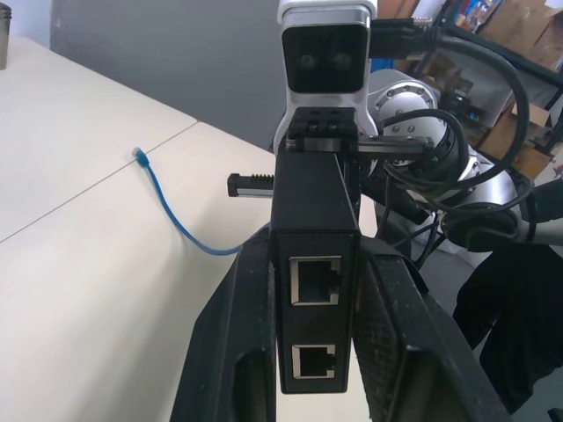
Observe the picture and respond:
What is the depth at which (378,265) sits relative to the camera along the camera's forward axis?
0.074 metres

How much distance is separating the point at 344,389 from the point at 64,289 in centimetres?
26.5

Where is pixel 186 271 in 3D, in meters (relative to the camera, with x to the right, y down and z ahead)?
(-0.094, 0.059, 0.345)

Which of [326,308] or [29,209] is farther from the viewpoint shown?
[29,209]

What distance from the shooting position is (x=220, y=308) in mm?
66

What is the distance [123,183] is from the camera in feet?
1.356

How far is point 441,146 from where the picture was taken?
268 mm

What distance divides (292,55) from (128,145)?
387 millimetres

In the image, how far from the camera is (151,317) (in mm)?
289

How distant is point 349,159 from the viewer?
0.520 feet

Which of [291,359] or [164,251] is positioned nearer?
[291,359]

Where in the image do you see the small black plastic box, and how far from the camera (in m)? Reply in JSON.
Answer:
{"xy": [314, 264], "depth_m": 0.080}

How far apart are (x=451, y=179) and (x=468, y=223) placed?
68 millimetres

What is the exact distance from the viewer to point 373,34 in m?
0.166

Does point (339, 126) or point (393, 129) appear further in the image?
point (393, 129)

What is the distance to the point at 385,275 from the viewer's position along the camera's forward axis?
0.232 feet

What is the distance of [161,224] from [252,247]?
326 millimetres

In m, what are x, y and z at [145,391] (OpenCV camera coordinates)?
(-0.096, 0.127, 0.241)
